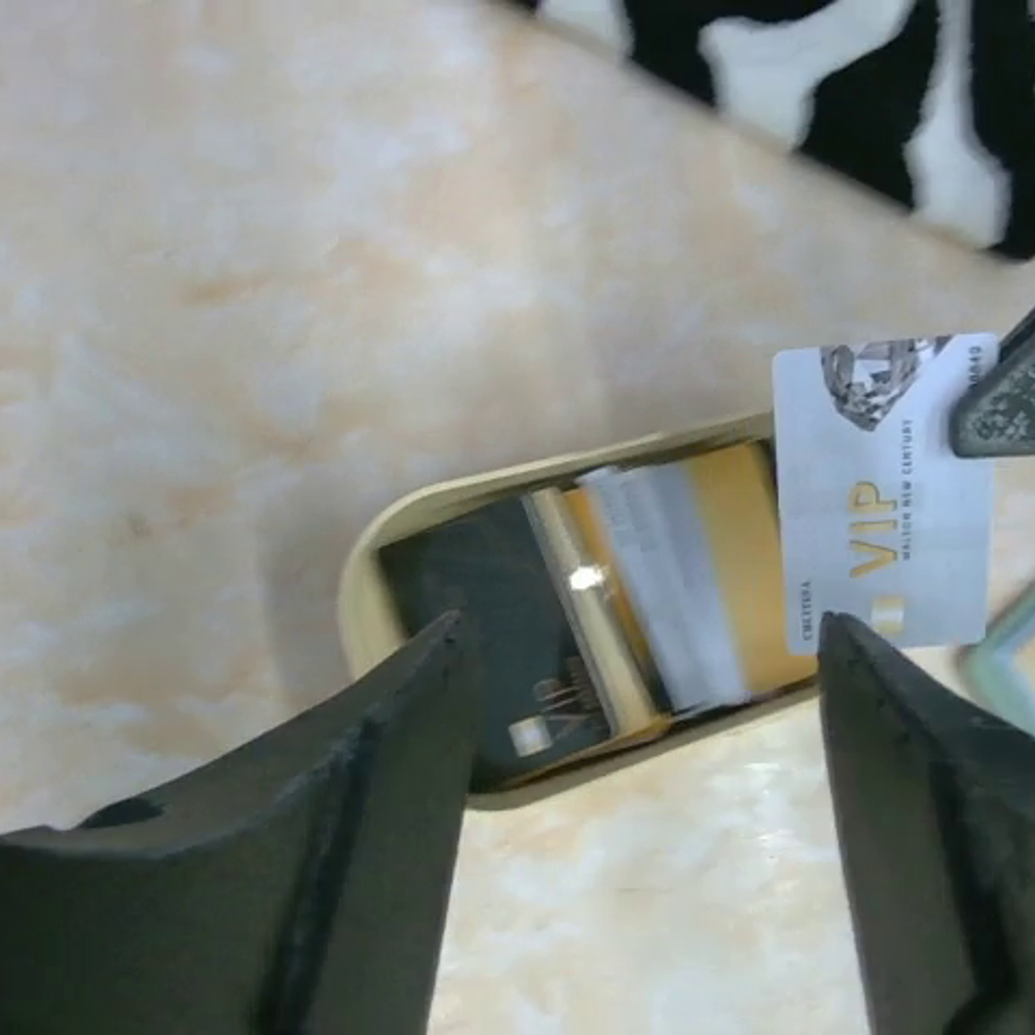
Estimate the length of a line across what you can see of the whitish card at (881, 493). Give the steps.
Real size: about 5.2 cm
Edges: (779, 499), (990, 487)
Size in pixels = sqrt((990 - 779)^2 + (499 - 487)^2) = 211 px
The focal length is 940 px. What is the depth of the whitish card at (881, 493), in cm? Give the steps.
Depth = focal length * real size / size in pixels = 940 * 5.2 / 211 = 23.2 cm
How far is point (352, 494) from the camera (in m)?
0.314
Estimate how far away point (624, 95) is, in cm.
37.2
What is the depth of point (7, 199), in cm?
29.5
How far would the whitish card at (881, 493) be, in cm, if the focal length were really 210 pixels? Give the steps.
Depth = focal length * real size / size in pixels = 210 * 5.2 / 211 = 5.2 cm
